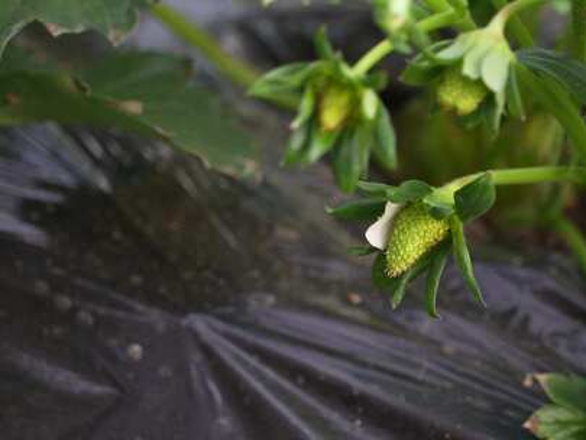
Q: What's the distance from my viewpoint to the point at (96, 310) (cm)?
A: 35.9
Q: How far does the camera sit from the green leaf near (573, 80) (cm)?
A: 31.0
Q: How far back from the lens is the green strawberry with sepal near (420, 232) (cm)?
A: 30.1
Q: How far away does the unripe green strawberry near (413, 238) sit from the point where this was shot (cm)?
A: 30.1
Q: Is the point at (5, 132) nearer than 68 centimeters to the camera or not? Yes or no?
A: yes
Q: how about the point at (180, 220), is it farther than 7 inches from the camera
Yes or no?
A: yes
